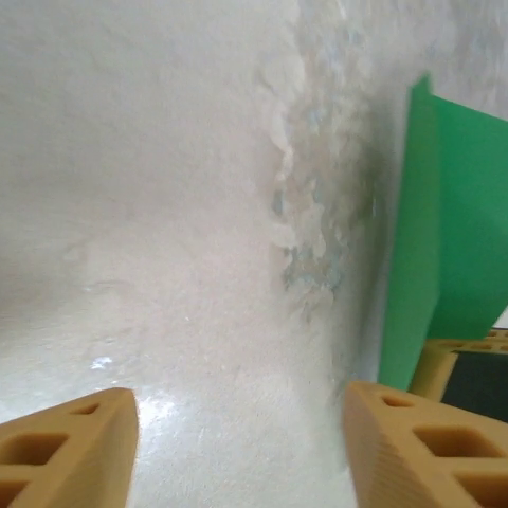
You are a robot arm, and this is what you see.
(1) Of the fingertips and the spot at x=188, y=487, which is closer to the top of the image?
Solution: The fingertips are nearer the top of the image than the spot at x=188, y=487.
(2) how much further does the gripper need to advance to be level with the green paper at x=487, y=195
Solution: Close to 10.1 centimeters.
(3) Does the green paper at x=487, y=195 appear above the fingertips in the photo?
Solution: Yes.
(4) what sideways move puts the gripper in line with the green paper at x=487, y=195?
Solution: I'd say 10.9 centimeters right.
